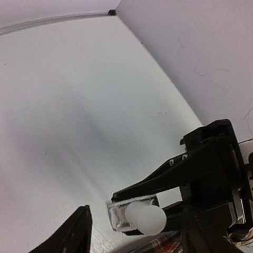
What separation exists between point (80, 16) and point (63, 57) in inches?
8.92

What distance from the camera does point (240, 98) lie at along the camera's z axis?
0.506 meters

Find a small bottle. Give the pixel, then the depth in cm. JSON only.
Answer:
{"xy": [117, 216], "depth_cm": 10.9}

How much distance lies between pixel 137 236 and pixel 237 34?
1.993 ft

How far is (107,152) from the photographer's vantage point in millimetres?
384

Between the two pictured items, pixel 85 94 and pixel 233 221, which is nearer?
pixel 233 221

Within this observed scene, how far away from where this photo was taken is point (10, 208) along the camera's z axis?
9.57 inches

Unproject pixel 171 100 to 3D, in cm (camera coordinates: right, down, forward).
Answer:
(14.7, -8.7, 57.1)

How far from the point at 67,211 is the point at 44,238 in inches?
2.70

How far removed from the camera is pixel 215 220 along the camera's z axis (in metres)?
0.105

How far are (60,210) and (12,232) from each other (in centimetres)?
10.2

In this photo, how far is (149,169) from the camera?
42.1cm

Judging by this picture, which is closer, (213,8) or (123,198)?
(123,198)

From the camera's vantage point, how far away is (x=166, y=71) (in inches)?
24.51

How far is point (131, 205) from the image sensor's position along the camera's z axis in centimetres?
10.9

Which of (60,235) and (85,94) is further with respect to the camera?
(85,94)

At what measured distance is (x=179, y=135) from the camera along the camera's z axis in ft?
1.722

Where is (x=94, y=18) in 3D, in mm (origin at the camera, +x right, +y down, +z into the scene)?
(-119, -374, 543)
